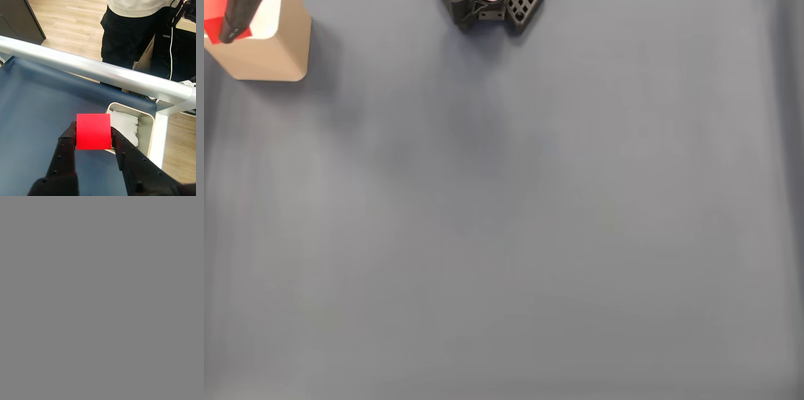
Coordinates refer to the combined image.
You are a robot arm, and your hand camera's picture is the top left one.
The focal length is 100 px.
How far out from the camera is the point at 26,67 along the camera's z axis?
28.2 centimetres

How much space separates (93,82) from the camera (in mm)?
272

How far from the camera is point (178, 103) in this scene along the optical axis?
0.607 ft

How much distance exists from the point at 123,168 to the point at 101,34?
5.236ft

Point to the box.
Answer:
(150, 128)

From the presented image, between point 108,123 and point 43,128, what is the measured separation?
18.5 centimetres

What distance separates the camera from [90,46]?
131.4cm

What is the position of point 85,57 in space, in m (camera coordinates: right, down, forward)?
(-0.023, -0.074, 0.185)

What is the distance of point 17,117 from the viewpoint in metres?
0.23

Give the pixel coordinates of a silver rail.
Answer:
(84, 67)

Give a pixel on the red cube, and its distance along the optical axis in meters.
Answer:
(93, 131), 0.115 meters

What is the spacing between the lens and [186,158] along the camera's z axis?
903 millimetres

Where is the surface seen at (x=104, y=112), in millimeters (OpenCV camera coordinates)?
(16, 35, 248)

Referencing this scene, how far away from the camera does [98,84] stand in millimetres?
271

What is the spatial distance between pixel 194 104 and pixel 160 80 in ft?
0.22

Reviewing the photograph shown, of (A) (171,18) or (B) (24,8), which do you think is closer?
(A) (171,18)

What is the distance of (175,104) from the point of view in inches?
7.54

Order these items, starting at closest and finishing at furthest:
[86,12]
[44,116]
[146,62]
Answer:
1. [44,116]
2. [146,62]
3. [86,12]

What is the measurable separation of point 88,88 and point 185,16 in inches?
17.79

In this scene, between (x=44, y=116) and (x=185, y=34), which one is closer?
(x=44, y=116)
